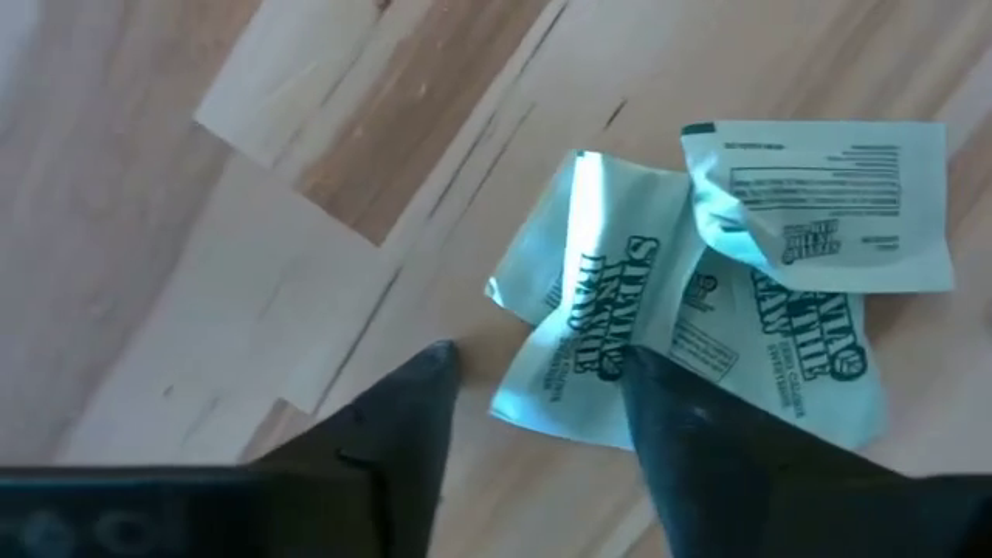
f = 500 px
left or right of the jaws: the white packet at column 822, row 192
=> Right!
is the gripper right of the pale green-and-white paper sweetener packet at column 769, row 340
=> nope
